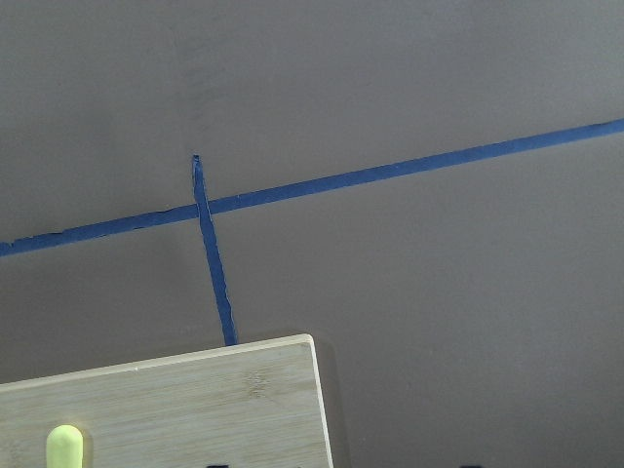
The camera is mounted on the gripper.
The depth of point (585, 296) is 13 in.
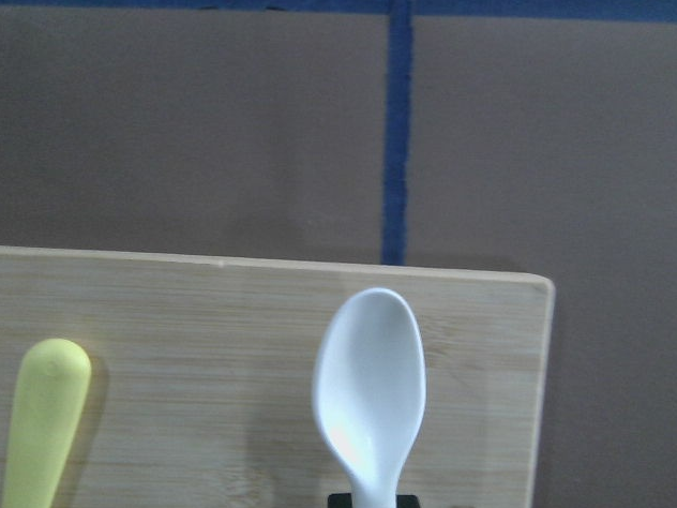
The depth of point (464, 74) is 7 in.
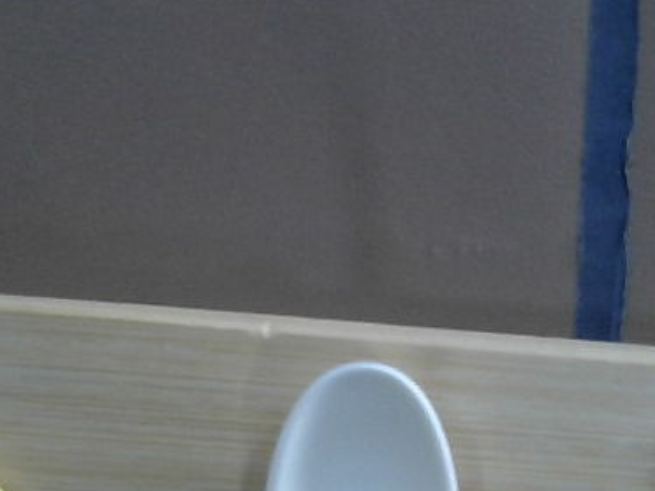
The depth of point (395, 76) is 6 in.
